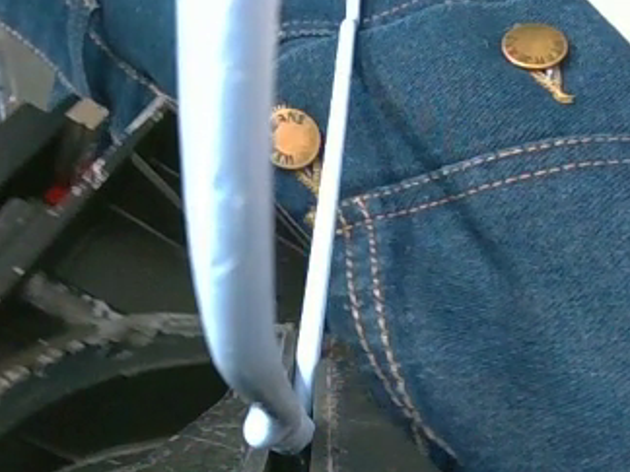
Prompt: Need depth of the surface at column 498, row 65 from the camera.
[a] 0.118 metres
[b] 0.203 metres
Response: [b]

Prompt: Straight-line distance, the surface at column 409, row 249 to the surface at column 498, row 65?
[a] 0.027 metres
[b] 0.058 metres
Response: [b]

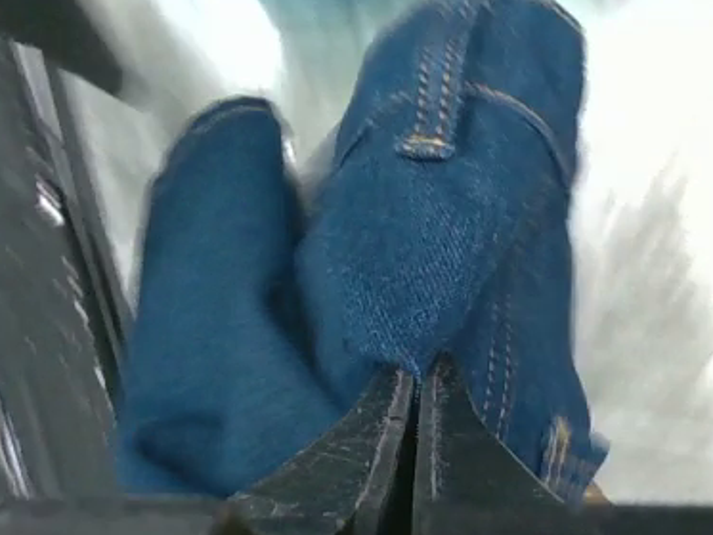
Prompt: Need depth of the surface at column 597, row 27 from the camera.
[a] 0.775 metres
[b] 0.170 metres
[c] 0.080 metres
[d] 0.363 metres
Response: [d]

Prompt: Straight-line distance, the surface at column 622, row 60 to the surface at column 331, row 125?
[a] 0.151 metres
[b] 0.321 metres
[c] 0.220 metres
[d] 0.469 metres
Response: [a]

